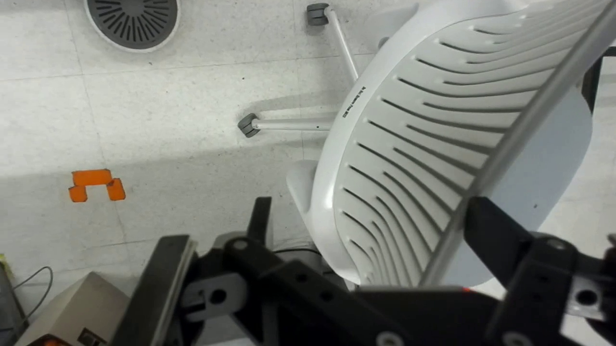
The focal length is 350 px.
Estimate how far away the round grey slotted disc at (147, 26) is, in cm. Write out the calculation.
True size ≈ 22.4 cm
Edges: (92, 26), (178, 26)
Size in pixels = 178 - 92 = 86 px
Distance from the camera = focal length × true size / size in pixels = 350 × 22.4 / 86 = 91.2 cm
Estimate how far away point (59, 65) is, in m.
0.973
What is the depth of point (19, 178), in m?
1.041
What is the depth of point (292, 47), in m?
1.058
